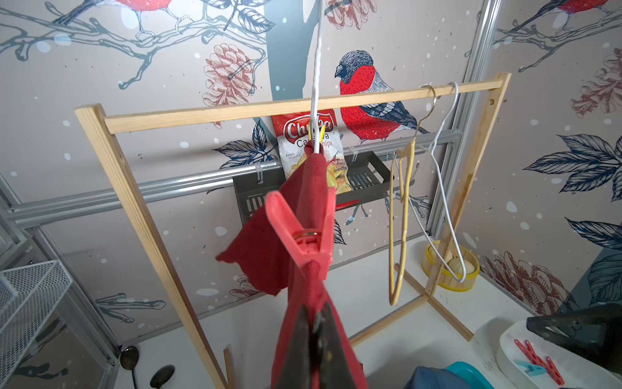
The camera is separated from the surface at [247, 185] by 54.4 cm.
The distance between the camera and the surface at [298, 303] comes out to 8.9 cm.
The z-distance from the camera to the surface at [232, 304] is 70.7 cm.
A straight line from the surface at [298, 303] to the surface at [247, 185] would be 48.2 cm long.
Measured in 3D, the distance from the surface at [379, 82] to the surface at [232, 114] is 55.1 cm.
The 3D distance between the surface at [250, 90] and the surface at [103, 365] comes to 77.5 cm.
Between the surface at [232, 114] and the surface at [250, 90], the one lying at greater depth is the surface at [250, 90].
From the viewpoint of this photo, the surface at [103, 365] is 57.7 cm away.
